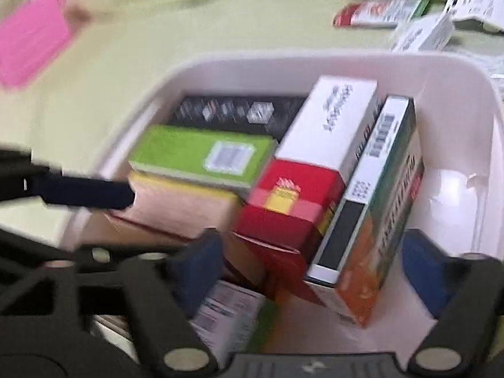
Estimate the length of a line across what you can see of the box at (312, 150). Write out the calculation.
Physical size ≈ 13.6 cm
Edge pixels: (271, 271), (337, 77)
Size in pixels = √((337 − 271)² + (271 − 77)²) = 205 px
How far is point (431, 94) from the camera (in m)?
0.29
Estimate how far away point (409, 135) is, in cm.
29.3
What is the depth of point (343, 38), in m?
0.54
